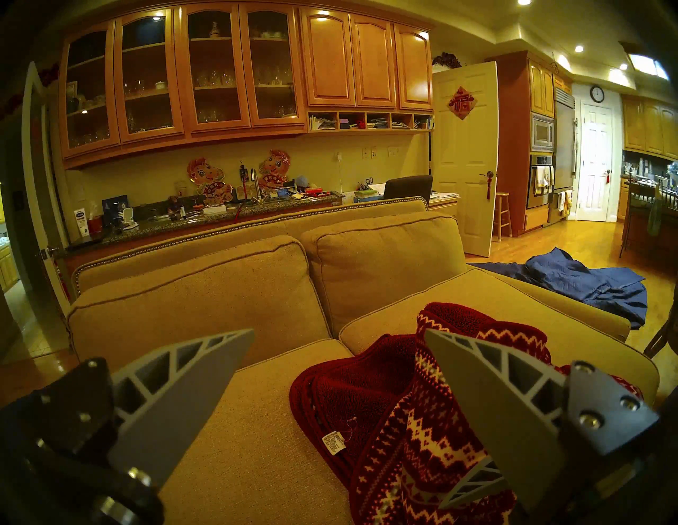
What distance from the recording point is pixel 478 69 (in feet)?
7.096

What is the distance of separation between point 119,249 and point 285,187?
128.8cm

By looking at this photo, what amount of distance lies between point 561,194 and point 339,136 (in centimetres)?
364.1

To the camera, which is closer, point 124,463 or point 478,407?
point 124,463

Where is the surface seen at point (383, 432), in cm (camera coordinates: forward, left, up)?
(37.1, -6.8, -25.9)

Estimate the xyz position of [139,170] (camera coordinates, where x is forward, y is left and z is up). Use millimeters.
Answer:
(1672, 1469, 684)

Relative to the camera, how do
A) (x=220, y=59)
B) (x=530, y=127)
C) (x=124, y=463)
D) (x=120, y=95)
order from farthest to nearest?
(x=530, y=127) → (x=220, y=59) → (x=120, y=95) → (x=124, y=463)

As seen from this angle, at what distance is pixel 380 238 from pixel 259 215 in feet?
3.188

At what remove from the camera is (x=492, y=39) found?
2320 millimetres

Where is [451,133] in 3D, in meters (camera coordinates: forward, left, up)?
(2.589, -1.202, 1.384)

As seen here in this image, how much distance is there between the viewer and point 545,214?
11.118 feet

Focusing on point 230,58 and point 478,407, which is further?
point 230,58

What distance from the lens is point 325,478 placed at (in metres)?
0.330

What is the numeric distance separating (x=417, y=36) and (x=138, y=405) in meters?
3.066

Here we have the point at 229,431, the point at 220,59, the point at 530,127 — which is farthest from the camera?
the point at 530,127

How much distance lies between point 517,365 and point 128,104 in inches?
84.75

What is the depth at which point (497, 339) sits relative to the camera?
277 millimetres

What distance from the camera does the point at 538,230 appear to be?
3.418 m

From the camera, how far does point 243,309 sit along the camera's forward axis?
0.620m

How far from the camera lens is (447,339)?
3.73 inches

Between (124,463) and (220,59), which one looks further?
(220,59)

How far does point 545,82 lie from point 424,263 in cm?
388.9

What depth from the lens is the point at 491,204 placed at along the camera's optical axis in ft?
8.312
